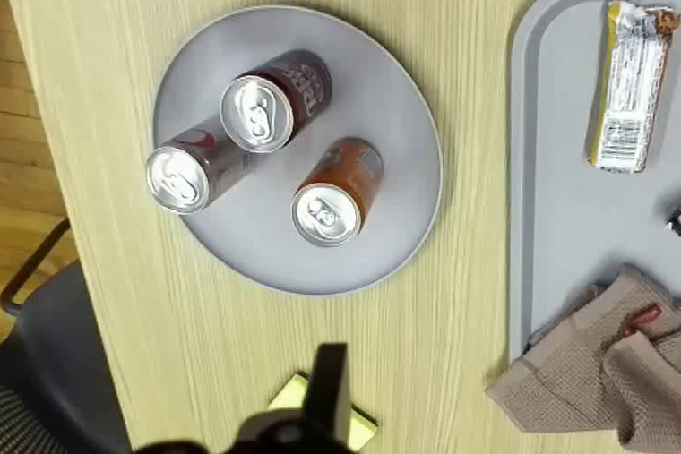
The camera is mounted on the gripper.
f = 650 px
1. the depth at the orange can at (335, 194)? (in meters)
About 0.483 m from the camera.
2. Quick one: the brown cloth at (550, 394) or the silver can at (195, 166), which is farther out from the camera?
The brown cloth lies farther out.
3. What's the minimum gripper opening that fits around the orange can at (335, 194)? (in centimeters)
It's about 5.1 cm across.
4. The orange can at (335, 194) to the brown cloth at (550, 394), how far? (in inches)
I get 11.9 in.
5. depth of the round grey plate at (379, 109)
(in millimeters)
Roughly 549 mm from the viewpoint.
